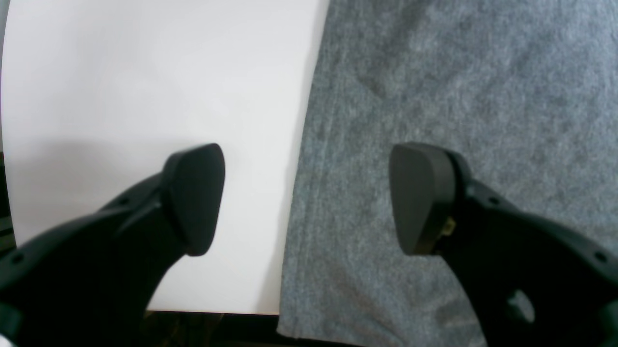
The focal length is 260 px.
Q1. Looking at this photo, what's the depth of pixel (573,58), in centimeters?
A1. Pixel (573,58) sits about 18.0 centimeters away.

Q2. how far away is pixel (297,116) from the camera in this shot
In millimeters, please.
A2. Its depth is about 205 millimeters.

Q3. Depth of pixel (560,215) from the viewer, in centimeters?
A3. It's roughly 19.2 centimeters from the lens.

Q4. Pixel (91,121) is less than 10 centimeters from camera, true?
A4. no

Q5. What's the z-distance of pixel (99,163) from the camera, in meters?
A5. 0.230 meters from the camera.

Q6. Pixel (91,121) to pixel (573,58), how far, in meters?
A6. 0.381 meters or so.

